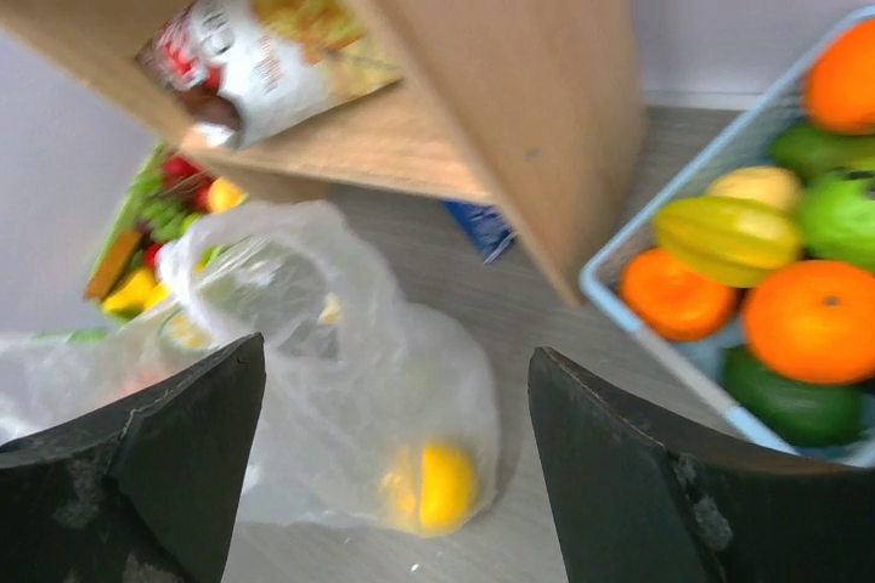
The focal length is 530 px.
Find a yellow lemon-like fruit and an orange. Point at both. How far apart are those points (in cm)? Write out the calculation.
Yellow lemon-like fruit: pixel (766, 185), depth: about 38.7 cm
Orange: pixel (826, 316), depth: about 30.0 cm
Offset across the image: about 9.7 cm
Depth offset = 38.7 - 30.0 = 8.7 cm
Distance = sqrt(offset across the image^2 + depth offset^2) = sqrt(9.7^2 + 8.7^2) = 13.0 cm
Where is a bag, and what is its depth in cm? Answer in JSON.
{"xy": [412, 470], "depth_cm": 44.8}
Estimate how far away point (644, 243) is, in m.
0.436
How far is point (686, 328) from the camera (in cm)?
39.7
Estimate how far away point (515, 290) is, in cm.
54.1
